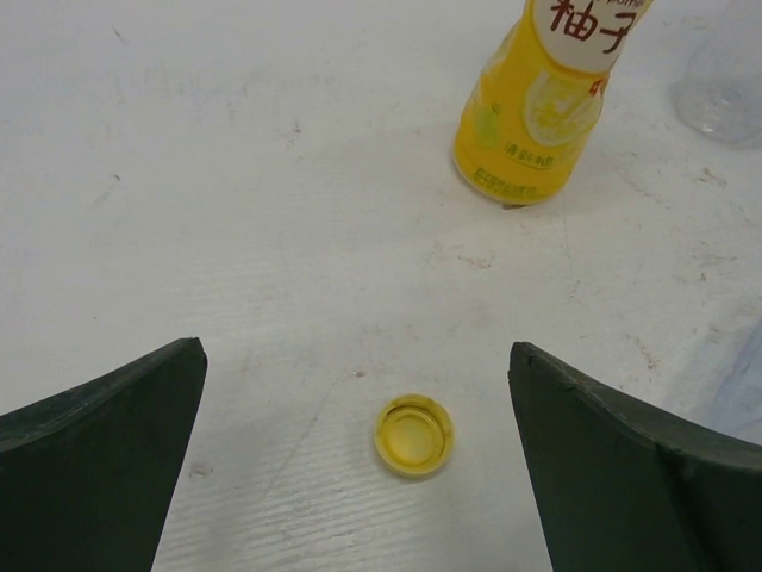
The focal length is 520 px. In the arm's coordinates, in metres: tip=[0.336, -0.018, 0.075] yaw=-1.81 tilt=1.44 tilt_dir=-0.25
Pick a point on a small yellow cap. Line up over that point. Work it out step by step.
Small yellow cap: at (414, 423)
Where the gripper would land: (344, 422)
Error right in the picture ≈ 0.028 m
Error up in the picture ≈ 0.001 m
Picture right, in the arm's axes = (cos(yaw), sin(yaw)) = (cos(-1.81), sin(-1.81)) = (-0.237, -0.972)
Picture up, in the arm's axes = (-sin(yaw), cos(yaw)) = (0.972, -0.237)
Move = error right · picture right + error up · picture up = 0.028 · (-0.237, -0.972) + 0.001 · (0.972, -0.237) = (-0.006, -0.027) m
Target = tip + move = (0.336, -0.018) + (-0.006, -0.027) = (0.330, -0.045) m
Length of the move = √((-0.006)² + (-0.027)²) = 0.028 m
Lined up already (within 0.02 m)? 0.028 ≥ 0.02, so no
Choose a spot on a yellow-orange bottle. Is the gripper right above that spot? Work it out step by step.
Yellow-orange bottle: at (533, 106)
Where the gripper would land: (344, 422)
Error right in the picture ≈ 0.071 m
Error up in the picture ≈ 0.116 m
Picture right, in the arm's axes = (cos(yaw), sin(yaw)) = (cos(-1.81), sin(-1.81)) = (-0.237, -0.972)
Picture up, in the arm's axes = (-sin(yaw), cos(yaw)) = (0.972, -0.237)
Move = error right · picture right + error up · picture up = 0.071 · (-0.237, -0.972) + 0.116 · (0.972, -0.237) = (0.096, -0.097) m
Target = tip + move = (0.336, -0.018) + (0.096, -0.097) = (0.432, -0.115) m
Length of the move = √(0.096² + (-0.097)²) = 0.136 m
Lined up (within 0.02 m)? 0.136 ≥ 0.02, so no
